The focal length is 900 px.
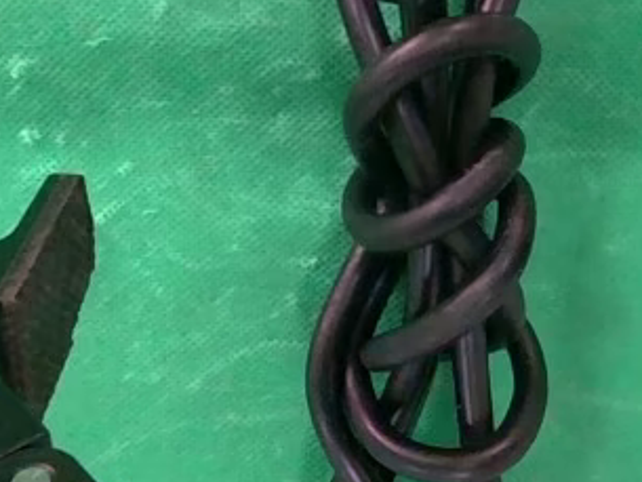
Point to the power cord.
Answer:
(438, 255)

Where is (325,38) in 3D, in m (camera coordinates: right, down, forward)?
(0.001, -0.040, 0.176)

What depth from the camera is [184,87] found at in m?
0.181

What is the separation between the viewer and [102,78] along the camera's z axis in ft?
0.594

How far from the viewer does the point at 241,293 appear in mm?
198

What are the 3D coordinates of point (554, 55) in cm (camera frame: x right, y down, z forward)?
(4.7, -3.7, 17.8)

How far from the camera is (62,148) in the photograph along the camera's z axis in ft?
0.614

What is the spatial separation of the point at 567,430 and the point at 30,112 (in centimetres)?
13.8

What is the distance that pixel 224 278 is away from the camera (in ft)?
0.646

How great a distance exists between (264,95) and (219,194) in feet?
0.078

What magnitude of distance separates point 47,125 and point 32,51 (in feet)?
0.051

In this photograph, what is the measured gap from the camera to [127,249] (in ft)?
0.639

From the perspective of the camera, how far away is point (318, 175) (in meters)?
0.186

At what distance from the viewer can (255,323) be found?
0.657ft
